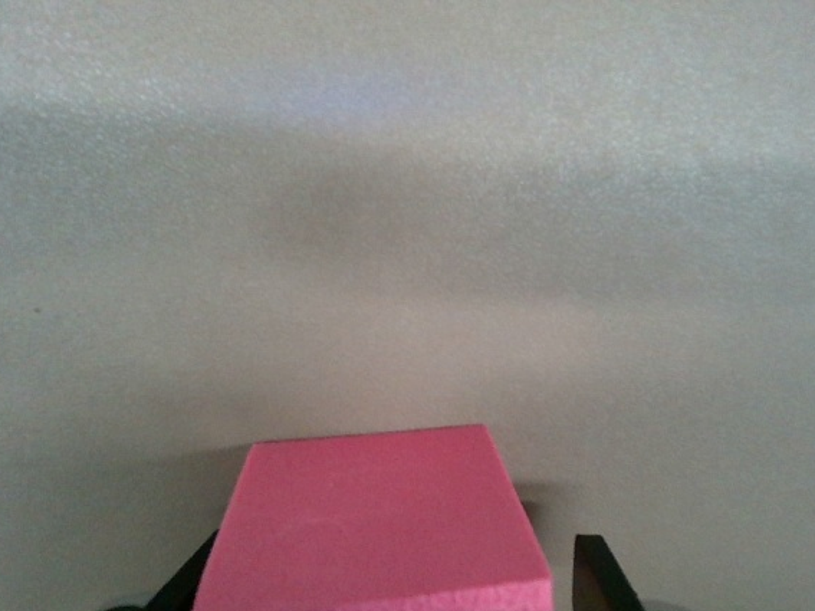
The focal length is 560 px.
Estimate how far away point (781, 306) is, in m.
0.143
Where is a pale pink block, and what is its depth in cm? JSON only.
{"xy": [375, 564], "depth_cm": 9.9}
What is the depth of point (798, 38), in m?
0.122
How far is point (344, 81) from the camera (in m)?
0.115
